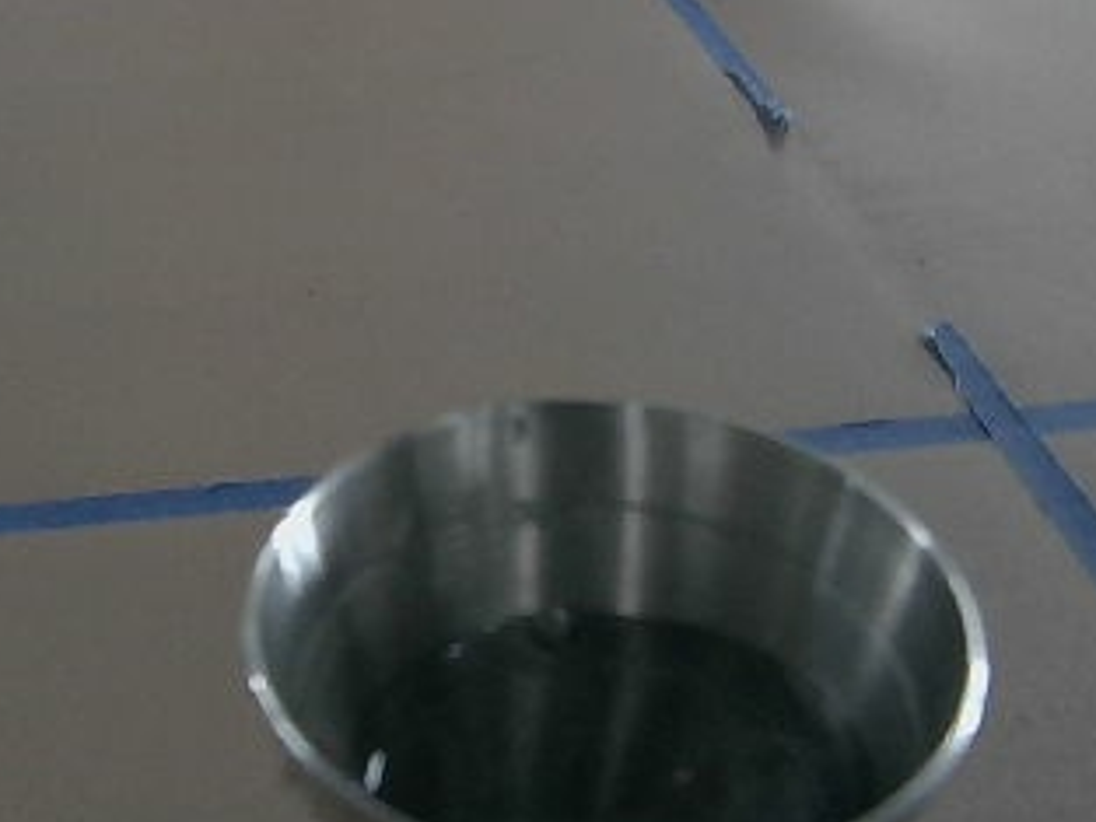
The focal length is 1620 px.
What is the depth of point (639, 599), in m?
0.183
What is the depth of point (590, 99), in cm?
50.8
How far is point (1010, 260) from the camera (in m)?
0.408
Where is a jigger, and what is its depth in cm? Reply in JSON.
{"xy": [614, 680], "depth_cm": 18.0}
